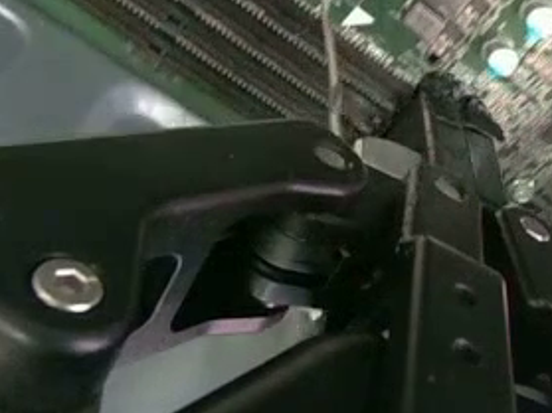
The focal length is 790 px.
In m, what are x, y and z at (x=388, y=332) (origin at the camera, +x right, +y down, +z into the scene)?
(0.013, 0.014, 0.087)

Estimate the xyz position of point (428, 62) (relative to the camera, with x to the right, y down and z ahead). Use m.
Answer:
(0.042, -0.040, 0.214)

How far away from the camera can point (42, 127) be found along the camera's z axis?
0.775 feet

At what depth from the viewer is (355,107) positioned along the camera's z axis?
0.223 m

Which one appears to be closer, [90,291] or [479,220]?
[90,291]

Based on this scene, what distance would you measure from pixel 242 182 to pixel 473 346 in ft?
0.113

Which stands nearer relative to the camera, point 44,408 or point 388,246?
point 44,408

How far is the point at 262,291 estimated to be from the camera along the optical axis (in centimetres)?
11.0

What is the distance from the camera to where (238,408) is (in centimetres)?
7.3

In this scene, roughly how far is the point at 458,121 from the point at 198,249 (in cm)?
6.8

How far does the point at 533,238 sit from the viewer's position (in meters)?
0.118

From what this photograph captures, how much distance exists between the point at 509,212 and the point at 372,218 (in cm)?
2.5

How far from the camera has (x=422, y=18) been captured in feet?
0.647

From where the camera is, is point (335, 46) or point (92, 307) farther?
point (335, 46)

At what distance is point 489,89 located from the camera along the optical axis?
0.708ft

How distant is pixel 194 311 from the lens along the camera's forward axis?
0.105 m

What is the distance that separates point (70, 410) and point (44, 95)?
170 millimetres

